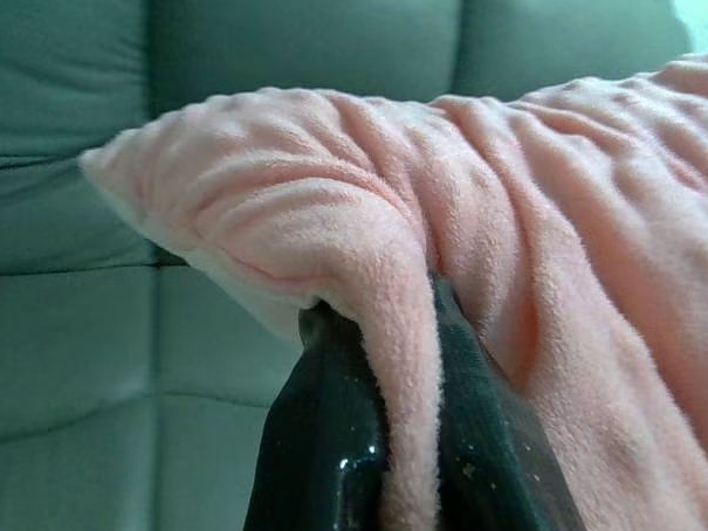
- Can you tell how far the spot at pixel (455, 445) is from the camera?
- Somewhere near 5.5cm.
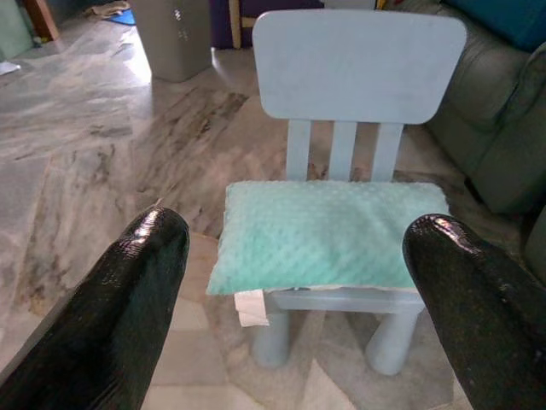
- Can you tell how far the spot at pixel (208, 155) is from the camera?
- Somewhere near 137.1cm.
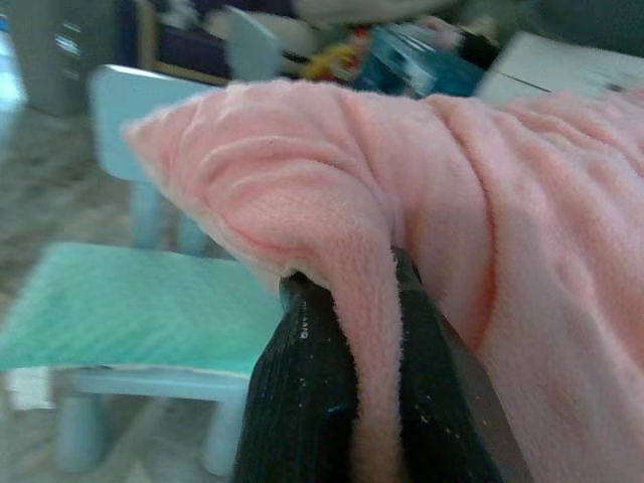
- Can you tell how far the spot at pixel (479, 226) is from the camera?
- Somewhere near 10.0cm.
